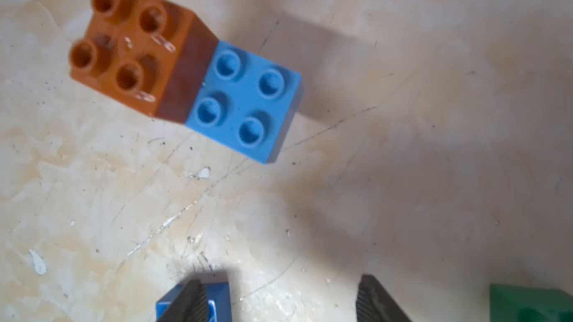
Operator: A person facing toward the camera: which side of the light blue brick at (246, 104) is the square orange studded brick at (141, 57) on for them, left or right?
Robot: right
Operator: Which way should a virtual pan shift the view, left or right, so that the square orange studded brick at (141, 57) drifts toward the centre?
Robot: left
